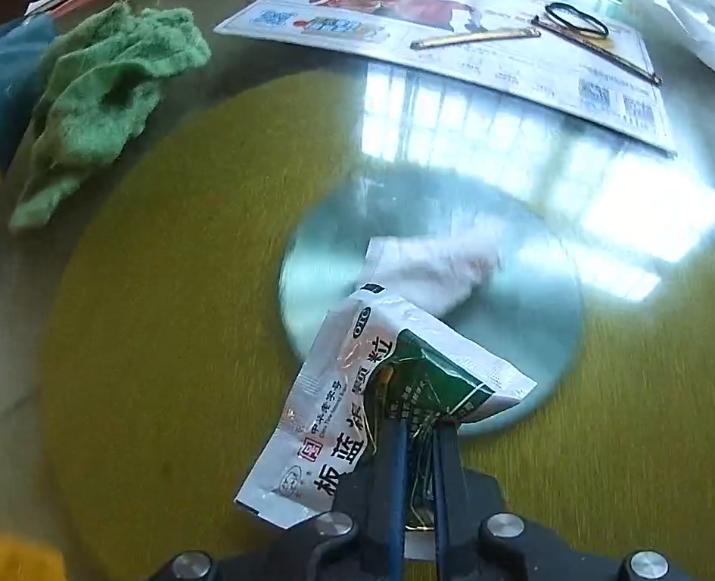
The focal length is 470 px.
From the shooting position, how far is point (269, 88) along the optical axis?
247 millimetres

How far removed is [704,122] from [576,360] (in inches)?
10.18

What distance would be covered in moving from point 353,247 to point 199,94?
0.485 ft

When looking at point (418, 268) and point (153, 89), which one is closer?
point (418, 268)

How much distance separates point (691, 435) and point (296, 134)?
8.97 inches

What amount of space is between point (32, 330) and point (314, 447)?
0.138 metres

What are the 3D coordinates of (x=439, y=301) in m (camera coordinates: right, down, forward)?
(0.029, 0.004, 0.164)

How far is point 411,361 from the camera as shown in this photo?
0.126 meters

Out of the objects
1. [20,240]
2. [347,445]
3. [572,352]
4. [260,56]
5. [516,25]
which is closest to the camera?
[347,445]

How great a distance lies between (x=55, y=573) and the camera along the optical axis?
0.391 feet

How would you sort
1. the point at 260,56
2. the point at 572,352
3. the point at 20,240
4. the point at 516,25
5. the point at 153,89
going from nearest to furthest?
the point at 572,352 < the point at 20,240 < the point at 153,89 < the point at 260,56 < the point at 516,25

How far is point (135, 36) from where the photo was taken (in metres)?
0.218

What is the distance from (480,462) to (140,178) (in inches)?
7.82

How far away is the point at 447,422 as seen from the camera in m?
0.116

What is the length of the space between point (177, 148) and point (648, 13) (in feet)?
1.468

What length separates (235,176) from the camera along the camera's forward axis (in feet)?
0.687

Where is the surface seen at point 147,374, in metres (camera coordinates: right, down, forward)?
(-0.079, 0.030, 0.159)

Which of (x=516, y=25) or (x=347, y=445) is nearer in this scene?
(x=347, y=445)

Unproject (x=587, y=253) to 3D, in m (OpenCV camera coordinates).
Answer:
(0.102, -0.018, 0.189)

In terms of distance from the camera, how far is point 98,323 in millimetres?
170

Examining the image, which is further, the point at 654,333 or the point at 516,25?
the point at 516,25

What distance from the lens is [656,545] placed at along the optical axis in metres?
0.124

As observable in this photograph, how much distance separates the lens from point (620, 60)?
0.948 ft
